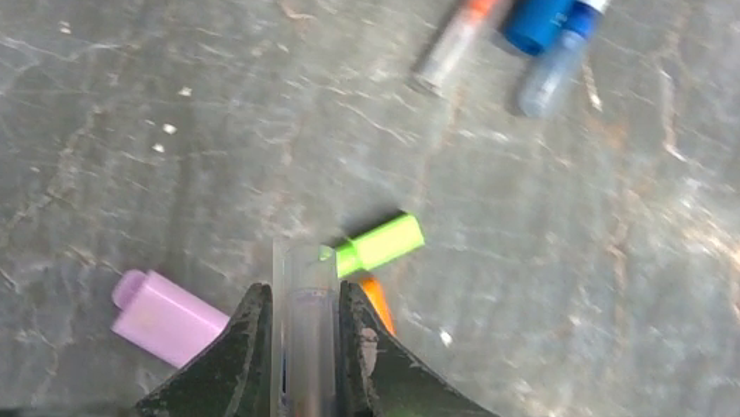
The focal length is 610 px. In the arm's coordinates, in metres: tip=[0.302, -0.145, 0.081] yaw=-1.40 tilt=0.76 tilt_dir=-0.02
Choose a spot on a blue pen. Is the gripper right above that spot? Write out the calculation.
Blue pen: pixel (536, 20)
Going straight down, the gripper lands at: (274, 245)
Offset right in the image: about 0.093 m
Offset up in the image: about 0.079 m
Image right, in the arm's axes = (cos(yaw), sin(yaw)) = (cos(-1.40), sin(-1.40)) = (0.170, -0.985)
Image up, in the arm's axes = (-sin(yaw), cos(yaw)) = (0.985, 0.170)
Move = offset right * image right + offset up * image up = 0.093 * (0.170, -0.985) + 0.079 * (0.985, 0.170) = (0.094, -0.078) m
Goal = tip + move = (0.302, -0.145) + (0.094, -0.078) = (0.396, -0.223) m
Length of the move = sqrt(0.094^2 + (-0.078)^2) = 0.122 m
Lined up (within 0.02 m)? 0.122 >= 0.02, so no
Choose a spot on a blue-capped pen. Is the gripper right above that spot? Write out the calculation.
Blue-capped pen: pixel (540, 92)
Going straight down, the gripper lands at: (274, 245)
Offset right in the image: about 0.100 m
Offset up in the image: about 0.055 m
Image right, in the arm's axes = (cos(yaw), sin(yaw)) = (cos(-1.40), sin(-1.40)) = (0.170, -0.985)
Image up, in the arm's axes = (-sin(yaw), cos(yaw)) = (0.985, 0.170)
Move = offset right * image right + offset up * image up = 0.100 * (0.170, -0.985) + 0.055 * (0.985, 0.170) = (0.071, -0.089) m
Goal = tip + move = (0.302, -0.145) + (0.071, -0.089) = (0.373, -0.234) m
Length of the move = sqrt(0.071^2 + (-0.089)^2) = 0.114 m
Lined up (within 0.02 m)? 0.114 >= 0.02, so no
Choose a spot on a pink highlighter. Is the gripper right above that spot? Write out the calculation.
Pink highlighter: pixel (168, 323)
Going straight down, the gripper lands at: (274, 245)
Offset right in the image: about -0.037 m
Offset up in the image: about -0.022 m
Image right, in the arm's axes = (cos(yaw), sin(yaw)) = (cos(-1.40), sin(-1.40)) = (0.170, -0.985)
Image up, in the arm's axes = (-sin(yaw), cos(yaw)) = (0.985, 0.170)
Move = offset right * image right + offset up * image up = -0.037 * (0.170, -0.985) + (-0.022) * (0.985, 0.170) = (-0.028, 0.033) m
Goal = tip + move = (0.302, -0.145) + (-0.028, 0.033) = (0.274, -0.112) m
Length of the move = sqrt((-0.028)^2 + 0.033^2) = 0.043 m
Lined up (within 0.02 m)? 0.043 >= 0.02, so no
